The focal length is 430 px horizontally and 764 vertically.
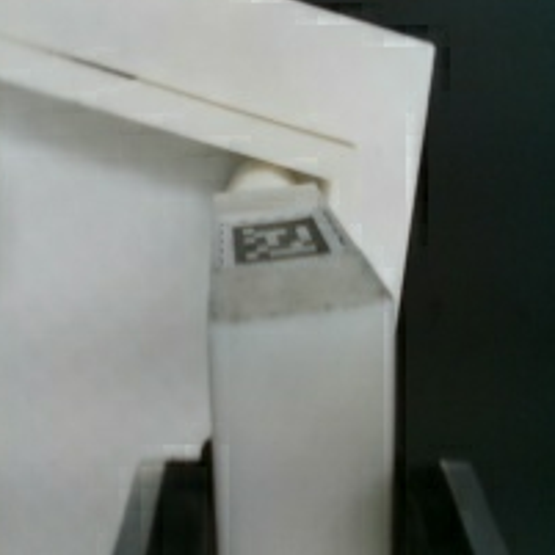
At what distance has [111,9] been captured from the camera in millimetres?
127

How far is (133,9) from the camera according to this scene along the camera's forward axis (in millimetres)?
127

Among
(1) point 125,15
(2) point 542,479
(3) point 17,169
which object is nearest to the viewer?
(1) point 125,15

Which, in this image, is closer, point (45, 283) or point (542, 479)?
point (45, 283)

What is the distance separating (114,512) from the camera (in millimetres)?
182

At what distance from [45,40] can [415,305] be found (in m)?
0.140

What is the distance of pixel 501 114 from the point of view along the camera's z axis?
0.540 feet

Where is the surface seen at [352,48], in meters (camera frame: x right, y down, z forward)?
(0.023, -0.039, 0.132)

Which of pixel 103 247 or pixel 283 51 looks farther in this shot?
pixel 103 247

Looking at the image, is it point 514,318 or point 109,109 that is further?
point 514,318

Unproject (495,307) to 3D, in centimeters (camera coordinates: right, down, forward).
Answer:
(8.8, 0.7, 17.7)

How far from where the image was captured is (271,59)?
0.431ft

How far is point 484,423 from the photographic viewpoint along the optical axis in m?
0.185

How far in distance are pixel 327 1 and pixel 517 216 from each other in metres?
0.088

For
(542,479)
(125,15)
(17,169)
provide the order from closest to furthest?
(125,15) < (17,169) < (542,479)

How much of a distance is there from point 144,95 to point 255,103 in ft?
0.109

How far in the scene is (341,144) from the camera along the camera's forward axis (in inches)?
5.36

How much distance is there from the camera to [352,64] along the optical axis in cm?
13.2

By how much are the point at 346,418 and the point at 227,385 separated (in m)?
0.020

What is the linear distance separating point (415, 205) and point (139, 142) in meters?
0.105

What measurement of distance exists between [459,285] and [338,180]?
68 mm

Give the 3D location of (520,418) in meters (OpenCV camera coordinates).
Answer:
(0.102, 0.033, 0.185)

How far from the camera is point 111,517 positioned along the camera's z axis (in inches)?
7.17
